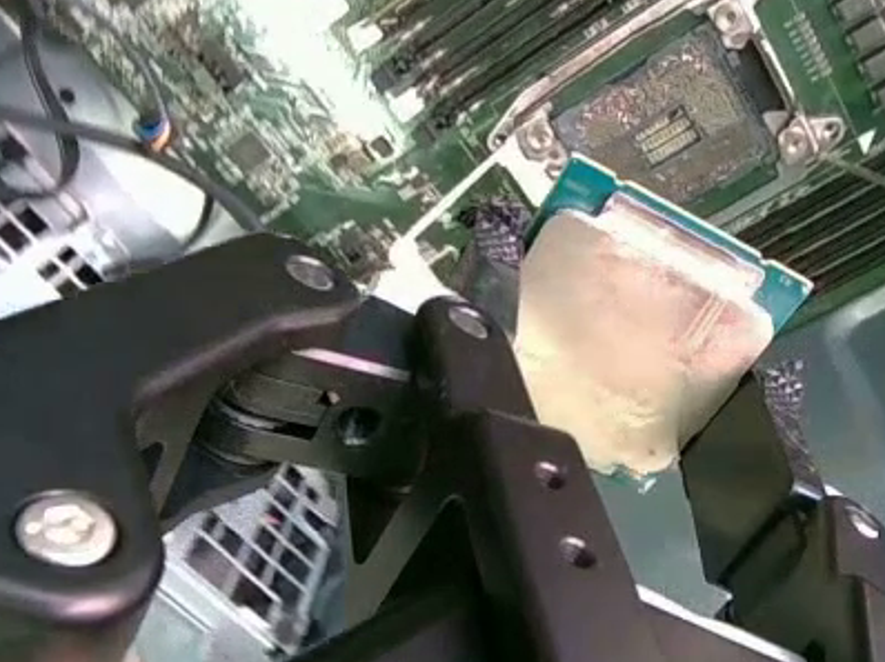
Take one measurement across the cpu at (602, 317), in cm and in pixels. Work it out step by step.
Real size ≈ 4.1 cm
Edges: (520, 271), (731, 390)
Size in the image = √((731 - 520)² + (390 - 271)²) = 242 px
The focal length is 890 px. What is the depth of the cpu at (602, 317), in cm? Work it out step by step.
Distance = focal length × real size / size in the image = 890 × 4.1 / 242 = 15.1 cm
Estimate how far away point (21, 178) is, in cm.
31.8
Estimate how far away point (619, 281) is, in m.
0.138
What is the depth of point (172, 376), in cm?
7.9
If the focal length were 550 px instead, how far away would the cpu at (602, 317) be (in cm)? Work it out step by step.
Distance = focal length × real size / size in the image = 550 × 4.1 / 242 = 9.3 cm
